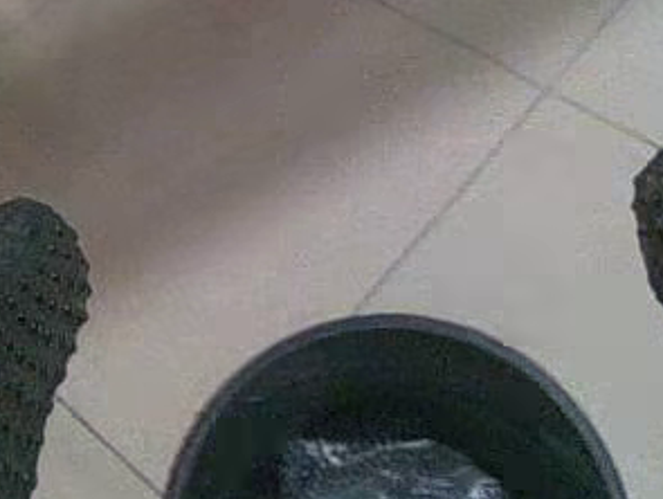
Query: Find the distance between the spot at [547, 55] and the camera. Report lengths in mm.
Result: 942 mm
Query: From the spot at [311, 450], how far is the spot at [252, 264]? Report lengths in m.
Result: 0.254 m
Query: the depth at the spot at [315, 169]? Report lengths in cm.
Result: 89.1 cm
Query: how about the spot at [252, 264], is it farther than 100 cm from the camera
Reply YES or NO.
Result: NO
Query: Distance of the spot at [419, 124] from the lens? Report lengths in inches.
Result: 35.9 in
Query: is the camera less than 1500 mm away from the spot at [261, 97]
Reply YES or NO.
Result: YES
